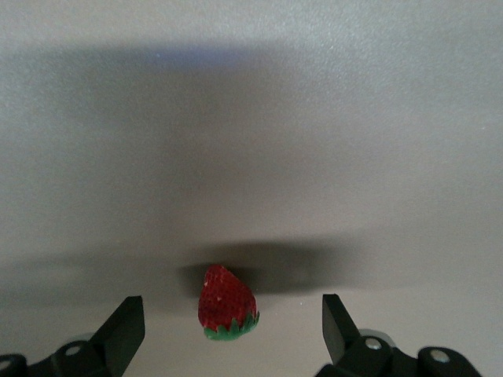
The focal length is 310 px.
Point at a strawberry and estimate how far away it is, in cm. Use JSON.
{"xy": [229, 314], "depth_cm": 15.4}
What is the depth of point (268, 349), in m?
0.183
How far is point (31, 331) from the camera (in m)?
0.172
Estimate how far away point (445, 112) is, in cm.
13.1
